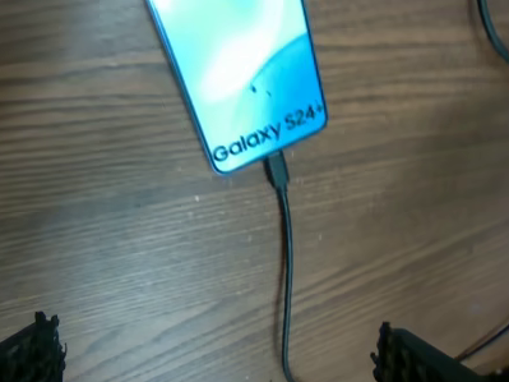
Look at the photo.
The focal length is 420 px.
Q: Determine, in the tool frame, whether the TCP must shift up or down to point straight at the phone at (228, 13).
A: up
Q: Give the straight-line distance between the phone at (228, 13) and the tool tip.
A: 0.163 metres
